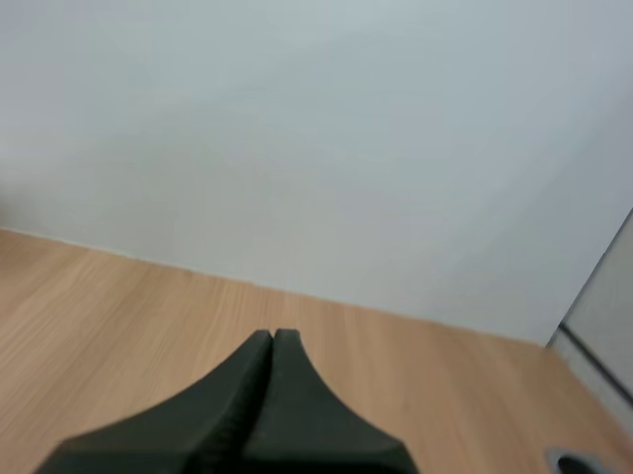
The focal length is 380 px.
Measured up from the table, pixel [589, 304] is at 3.5 inches.
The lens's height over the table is 11.6 inches.
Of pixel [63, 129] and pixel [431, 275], pixel [63, 129] is higher.
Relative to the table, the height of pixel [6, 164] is 3.6 inches.
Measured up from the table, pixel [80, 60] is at 9.1 inches.
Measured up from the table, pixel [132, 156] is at 5.5 inches.
